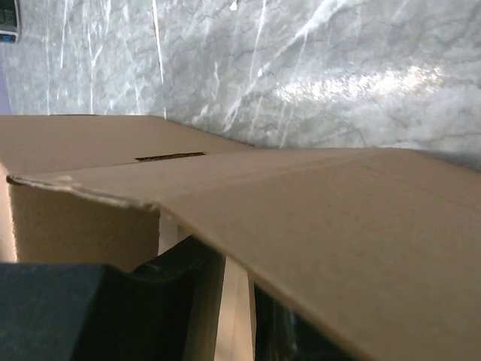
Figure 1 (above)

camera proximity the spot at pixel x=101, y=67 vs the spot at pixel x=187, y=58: the spot at pixel x=187, y=58
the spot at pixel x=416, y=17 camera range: 9.3 centimetres
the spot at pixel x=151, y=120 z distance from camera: 18.7 centimetres
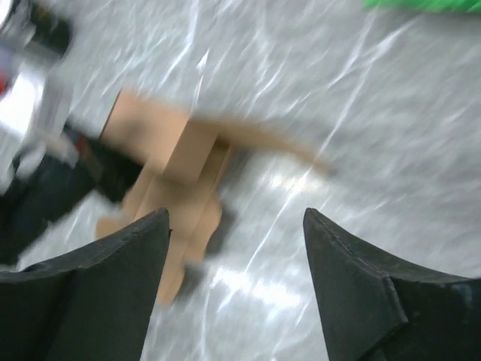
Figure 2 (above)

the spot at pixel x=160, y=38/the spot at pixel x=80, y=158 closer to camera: the spot at pixel x=80, y=158
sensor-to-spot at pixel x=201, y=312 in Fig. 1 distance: 7.5 centimetres
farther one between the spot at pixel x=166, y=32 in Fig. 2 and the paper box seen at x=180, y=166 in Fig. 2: the spot at pixel x=166, y=32 in Fig. 2
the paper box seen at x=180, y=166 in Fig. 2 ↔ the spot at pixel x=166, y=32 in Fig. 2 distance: 27.5 centimetres
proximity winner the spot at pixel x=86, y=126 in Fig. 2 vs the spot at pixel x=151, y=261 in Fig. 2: the spot at pixel x=151, y=261 in Fig. 2
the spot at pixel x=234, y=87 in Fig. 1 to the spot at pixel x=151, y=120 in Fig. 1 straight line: 6.6 centimetres
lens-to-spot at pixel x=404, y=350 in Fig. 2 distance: 6.0 centimetres
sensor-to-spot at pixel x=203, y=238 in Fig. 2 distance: 36.8 centimetres
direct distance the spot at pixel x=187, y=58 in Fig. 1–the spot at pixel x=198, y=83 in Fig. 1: 1.7 centimetres
